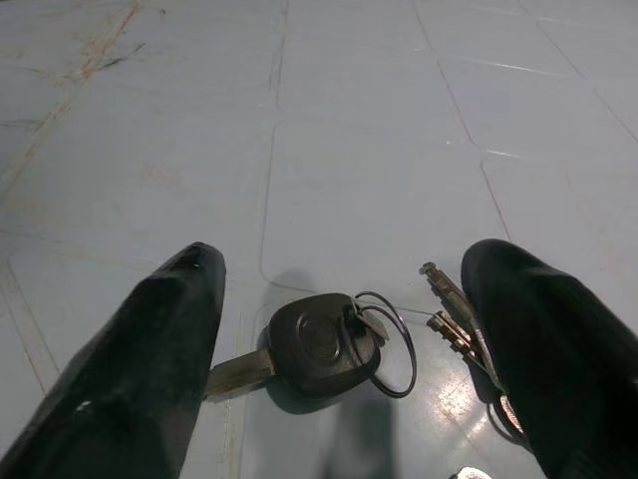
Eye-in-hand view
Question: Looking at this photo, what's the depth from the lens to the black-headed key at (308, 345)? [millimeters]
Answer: 127 millimeters

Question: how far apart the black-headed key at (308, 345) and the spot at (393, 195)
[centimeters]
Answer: 9.7 centimeters

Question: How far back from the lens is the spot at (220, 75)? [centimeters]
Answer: 24.9 centimeters

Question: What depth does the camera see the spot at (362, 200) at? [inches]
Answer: 7.6 inches

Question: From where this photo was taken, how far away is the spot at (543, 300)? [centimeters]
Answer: 7.2 centimeters

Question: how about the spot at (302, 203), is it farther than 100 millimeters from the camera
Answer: yes

